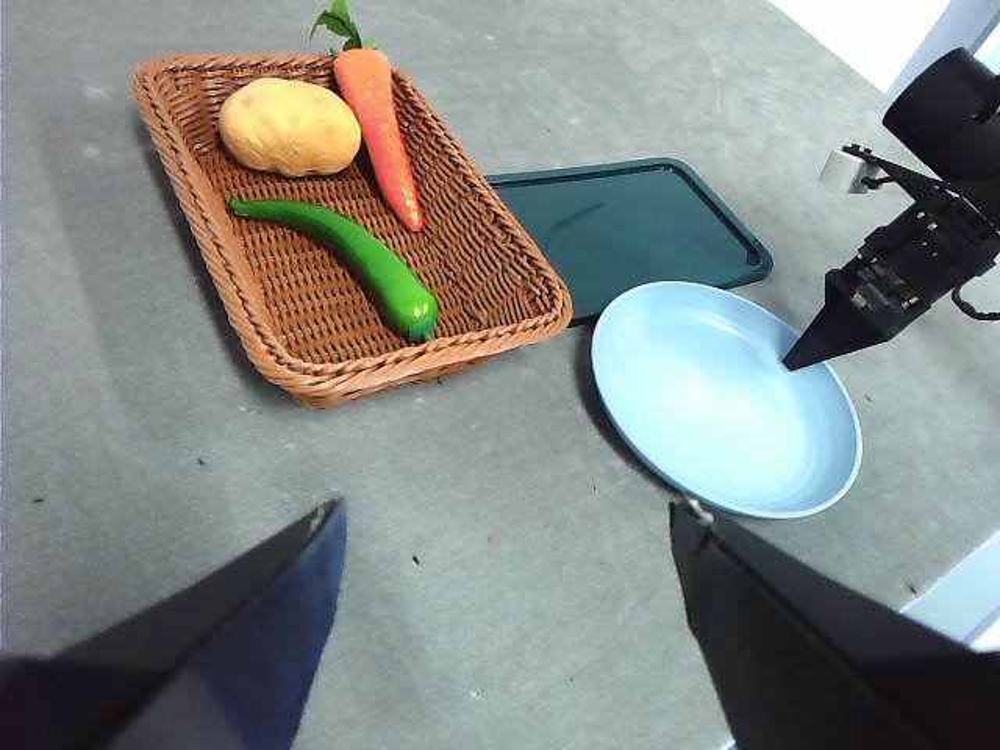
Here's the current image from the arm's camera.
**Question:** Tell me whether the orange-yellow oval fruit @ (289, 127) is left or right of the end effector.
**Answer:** left

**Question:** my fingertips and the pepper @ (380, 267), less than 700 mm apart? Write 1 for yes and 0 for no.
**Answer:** 1

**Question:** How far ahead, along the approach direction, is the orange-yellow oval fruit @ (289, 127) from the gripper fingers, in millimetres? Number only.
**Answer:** 394

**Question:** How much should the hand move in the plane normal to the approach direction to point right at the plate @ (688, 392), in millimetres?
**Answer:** 124 to the right / 117 down

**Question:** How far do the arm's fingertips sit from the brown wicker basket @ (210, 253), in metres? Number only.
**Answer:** 0.315

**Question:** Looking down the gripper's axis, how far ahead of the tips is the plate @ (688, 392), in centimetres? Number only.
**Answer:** 36.3

